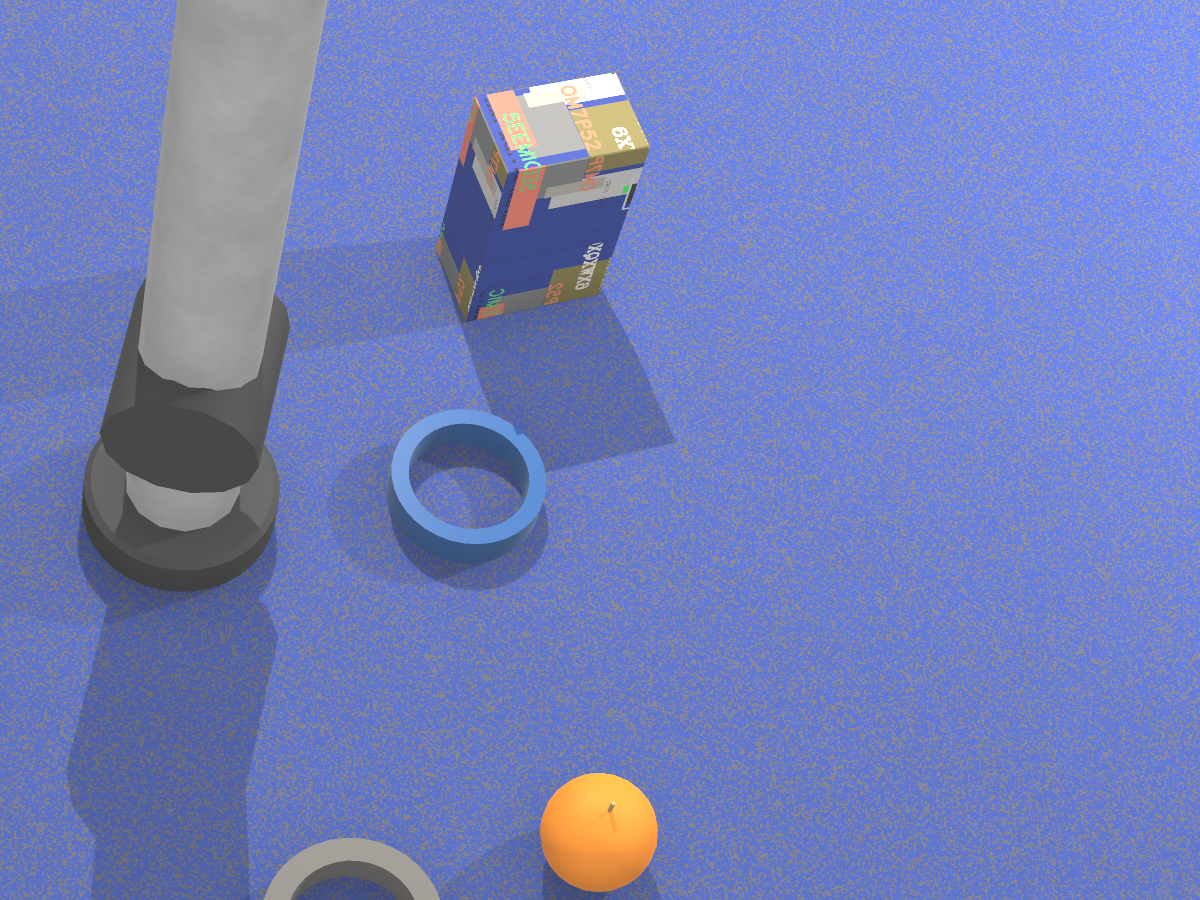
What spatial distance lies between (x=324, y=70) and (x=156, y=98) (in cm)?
11.9

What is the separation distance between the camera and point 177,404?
4.790 feet

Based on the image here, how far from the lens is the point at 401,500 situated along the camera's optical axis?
1654mm

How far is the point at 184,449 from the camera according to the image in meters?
1.50

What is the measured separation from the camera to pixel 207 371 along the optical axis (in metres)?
1.46

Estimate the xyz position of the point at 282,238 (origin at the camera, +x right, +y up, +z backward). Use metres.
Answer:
(-0.164, 0.109, -1.390)

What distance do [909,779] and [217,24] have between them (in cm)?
68.9

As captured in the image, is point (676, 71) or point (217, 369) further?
point (676, 71)

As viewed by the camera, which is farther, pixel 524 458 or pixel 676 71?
pixel 676 71

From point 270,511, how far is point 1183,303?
26.81 inches

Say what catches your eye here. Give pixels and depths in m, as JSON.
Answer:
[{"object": "box", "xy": [540, 194], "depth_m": 1.660}]

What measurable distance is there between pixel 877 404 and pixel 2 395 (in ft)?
1.87

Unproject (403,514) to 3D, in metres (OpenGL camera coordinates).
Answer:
(-0.121, -0.040, -1.657)

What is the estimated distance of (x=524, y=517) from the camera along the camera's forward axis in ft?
5.46

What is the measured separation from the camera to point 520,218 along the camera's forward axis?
1.68 meters

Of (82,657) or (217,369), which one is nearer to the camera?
(217,369)

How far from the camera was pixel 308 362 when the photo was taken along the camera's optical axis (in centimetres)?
172.1

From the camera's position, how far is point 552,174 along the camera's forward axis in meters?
1.65
